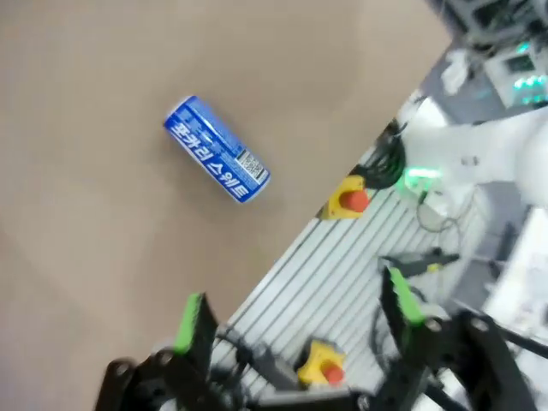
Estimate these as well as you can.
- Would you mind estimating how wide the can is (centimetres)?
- 5.0 centimetres
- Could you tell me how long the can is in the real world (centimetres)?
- 13.1 centimetres
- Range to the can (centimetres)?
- 33.0 centimetres
